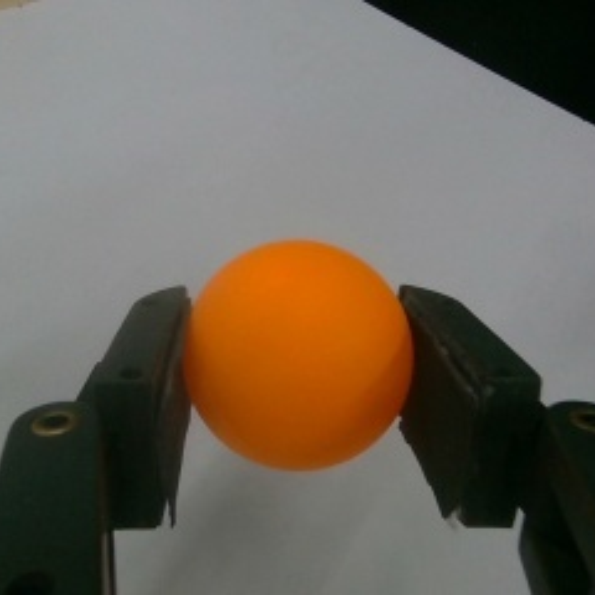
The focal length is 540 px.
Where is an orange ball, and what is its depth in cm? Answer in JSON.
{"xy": [296, 360], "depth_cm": 7.3}
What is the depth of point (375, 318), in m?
0.08
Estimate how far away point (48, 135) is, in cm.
21.9
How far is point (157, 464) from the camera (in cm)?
7.3
